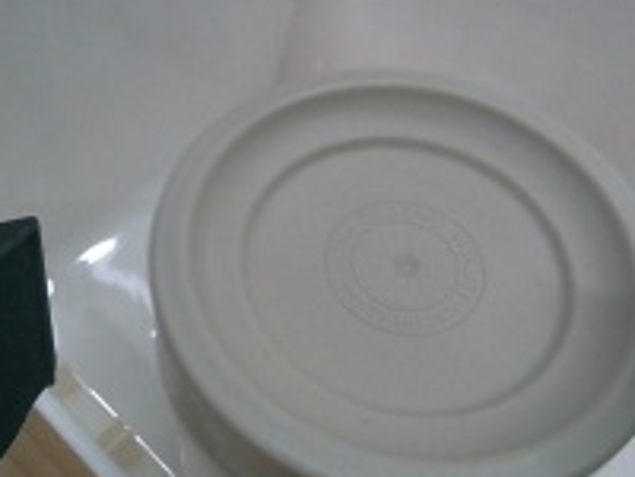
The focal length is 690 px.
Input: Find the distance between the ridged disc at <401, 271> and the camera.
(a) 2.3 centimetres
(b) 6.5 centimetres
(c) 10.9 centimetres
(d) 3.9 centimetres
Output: c
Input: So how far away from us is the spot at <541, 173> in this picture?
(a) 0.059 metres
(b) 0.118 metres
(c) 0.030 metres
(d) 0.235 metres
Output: b
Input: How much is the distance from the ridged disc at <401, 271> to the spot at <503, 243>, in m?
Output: 0.018 metres
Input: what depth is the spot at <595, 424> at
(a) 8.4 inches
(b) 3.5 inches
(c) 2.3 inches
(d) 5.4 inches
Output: b
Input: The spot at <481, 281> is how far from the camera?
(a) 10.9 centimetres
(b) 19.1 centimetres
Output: a
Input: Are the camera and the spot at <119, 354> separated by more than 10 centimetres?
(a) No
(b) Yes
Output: b
